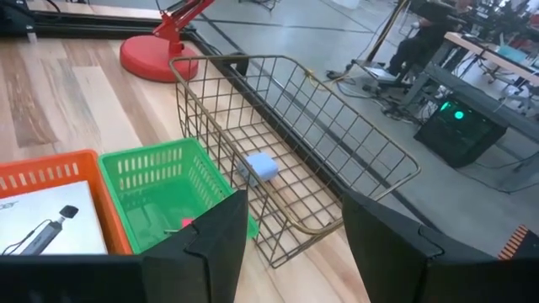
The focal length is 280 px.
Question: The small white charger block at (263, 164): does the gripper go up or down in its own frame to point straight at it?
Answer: down

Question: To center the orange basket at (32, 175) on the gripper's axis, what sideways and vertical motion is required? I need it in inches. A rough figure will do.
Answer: left 9 in, then down 2 in

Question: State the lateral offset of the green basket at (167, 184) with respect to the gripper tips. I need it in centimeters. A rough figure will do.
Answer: left 14 cm

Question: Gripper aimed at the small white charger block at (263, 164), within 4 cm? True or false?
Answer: false

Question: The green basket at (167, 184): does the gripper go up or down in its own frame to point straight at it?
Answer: down

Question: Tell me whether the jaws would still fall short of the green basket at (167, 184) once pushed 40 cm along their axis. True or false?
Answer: false

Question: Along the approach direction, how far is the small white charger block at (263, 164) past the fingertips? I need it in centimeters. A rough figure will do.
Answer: approximately 26 cm

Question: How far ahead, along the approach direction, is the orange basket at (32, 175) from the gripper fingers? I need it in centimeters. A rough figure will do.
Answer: approximately 14 cm

